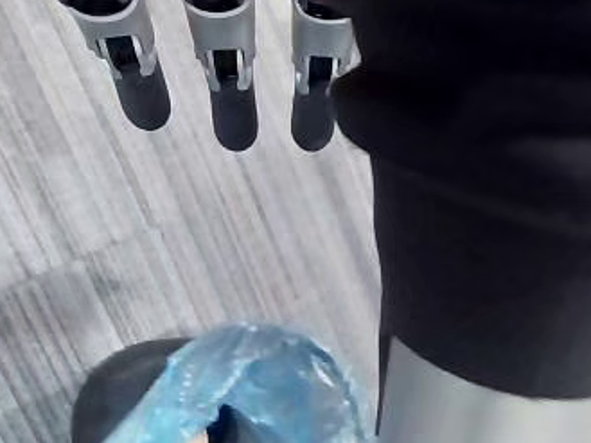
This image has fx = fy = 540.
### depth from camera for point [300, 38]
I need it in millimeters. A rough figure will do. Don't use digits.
one hundred thirty-four millimetres

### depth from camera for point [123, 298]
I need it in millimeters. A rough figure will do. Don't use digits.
six hundred thirty-nine millimetres

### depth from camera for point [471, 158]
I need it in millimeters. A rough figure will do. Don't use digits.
sixty millimetres

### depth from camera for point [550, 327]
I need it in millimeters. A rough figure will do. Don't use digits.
sixty-eight millimetres

